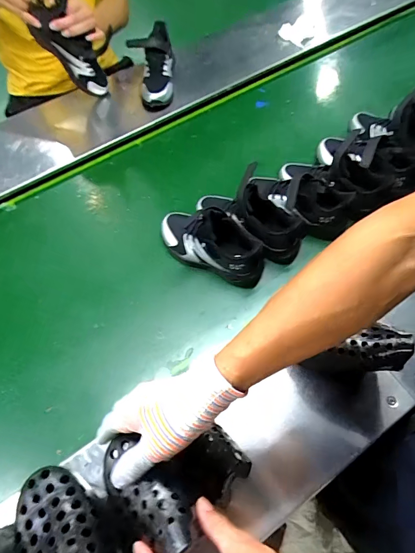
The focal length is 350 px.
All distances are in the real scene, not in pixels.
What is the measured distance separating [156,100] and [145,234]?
0.345 m

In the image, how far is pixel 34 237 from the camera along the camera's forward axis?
744mm

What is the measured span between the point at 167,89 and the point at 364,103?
631 mm

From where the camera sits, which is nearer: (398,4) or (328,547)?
(328,547)

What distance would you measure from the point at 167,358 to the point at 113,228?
1.043 ft

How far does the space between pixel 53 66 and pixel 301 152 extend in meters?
0.765

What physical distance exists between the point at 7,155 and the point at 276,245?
2.368ft

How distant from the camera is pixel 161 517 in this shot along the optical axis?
1.079 ft

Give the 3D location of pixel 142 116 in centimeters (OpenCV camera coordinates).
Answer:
(-19.2, -46.8, 102.0)

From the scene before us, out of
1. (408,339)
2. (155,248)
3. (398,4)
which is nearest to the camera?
(408,339)

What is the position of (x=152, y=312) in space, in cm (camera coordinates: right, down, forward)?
(-10.3, 6.7, 65.2)

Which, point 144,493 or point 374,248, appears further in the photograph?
point 144,493

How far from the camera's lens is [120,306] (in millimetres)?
671

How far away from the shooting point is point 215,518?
35.1cm

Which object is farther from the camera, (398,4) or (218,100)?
(398,4)

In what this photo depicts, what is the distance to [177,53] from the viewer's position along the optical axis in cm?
99.0

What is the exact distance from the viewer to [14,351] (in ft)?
2.025

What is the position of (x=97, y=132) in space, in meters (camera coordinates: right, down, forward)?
(-0.294, -0.387, 0.932)

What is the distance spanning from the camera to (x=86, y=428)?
566 mm

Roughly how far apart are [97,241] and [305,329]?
56.0cm

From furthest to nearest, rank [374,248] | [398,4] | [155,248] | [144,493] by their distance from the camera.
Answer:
1. [398,4]
2. [155,248]
3. [144,493]
4. [374,248]

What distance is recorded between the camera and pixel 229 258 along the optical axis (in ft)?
2.033

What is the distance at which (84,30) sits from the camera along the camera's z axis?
72.1 centimetres
